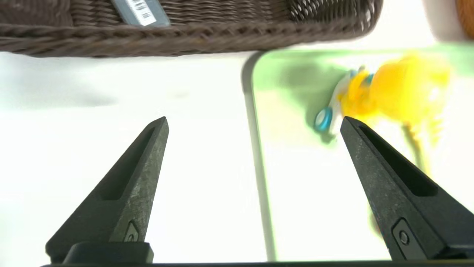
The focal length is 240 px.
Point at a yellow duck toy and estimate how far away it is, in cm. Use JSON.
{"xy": [392, 92], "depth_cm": 18.3}
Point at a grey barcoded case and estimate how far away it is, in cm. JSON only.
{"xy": [140, 11], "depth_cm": 22.3}
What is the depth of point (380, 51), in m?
0.306
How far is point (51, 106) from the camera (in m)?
0.230
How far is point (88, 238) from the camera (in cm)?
6.3
